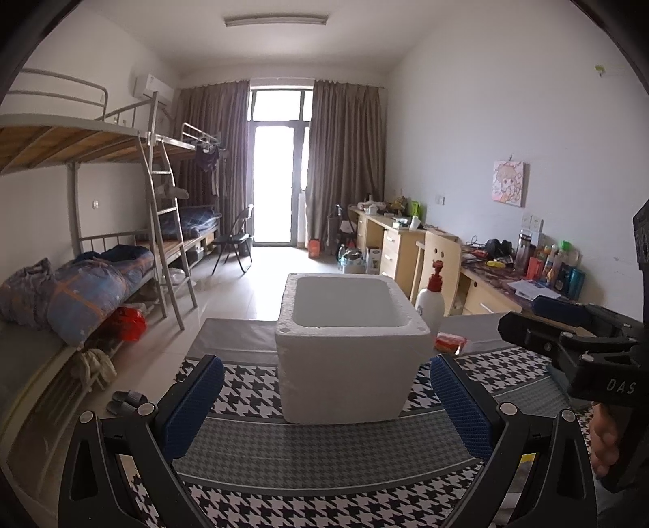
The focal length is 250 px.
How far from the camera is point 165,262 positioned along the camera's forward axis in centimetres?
149.9

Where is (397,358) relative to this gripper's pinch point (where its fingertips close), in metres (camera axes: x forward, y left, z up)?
(0.140, -0.082, -0.051)

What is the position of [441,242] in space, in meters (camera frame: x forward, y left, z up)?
(1.224, -0.613, 0.214)

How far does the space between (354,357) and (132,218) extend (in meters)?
3.408

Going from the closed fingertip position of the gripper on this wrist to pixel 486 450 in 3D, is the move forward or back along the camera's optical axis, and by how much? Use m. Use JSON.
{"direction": "back", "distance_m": 0.076}

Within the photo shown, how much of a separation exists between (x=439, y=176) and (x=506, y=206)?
38.20 inches

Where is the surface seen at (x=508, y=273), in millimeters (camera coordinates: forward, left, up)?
(1031, -926, 46)

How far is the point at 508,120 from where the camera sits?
43.28 inches

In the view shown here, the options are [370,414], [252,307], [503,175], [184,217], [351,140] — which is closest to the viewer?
[370,414]

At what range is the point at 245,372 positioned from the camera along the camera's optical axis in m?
0.404

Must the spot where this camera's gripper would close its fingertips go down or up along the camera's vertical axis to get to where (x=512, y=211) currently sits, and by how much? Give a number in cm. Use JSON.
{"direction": "up", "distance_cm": 50.4}

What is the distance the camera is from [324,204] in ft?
12.069

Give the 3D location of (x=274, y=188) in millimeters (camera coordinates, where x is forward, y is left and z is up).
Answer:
(3665, 810, 1474)

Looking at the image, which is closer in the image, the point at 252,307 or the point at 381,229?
the point at 252,307

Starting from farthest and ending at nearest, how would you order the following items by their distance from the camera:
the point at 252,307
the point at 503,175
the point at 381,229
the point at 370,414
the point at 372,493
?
the point at 381,229
the point at 252,307
the point at 503,175
the point at 370,414
the point at 372,493

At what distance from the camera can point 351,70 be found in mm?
2873

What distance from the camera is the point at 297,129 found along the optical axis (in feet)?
11.003

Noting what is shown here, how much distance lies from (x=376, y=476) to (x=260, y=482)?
14.1cm

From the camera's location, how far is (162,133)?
2680 mm

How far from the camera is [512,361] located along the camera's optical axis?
0.432 meters

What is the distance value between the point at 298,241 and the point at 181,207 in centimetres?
196.3

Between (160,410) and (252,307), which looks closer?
(160,410)

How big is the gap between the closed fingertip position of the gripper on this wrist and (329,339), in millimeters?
125

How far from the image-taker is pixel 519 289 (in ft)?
2.754

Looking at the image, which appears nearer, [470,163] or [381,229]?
[470,163]

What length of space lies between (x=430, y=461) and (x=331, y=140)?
388.2 cm

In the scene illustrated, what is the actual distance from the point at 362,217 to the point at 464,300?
78.73 inches
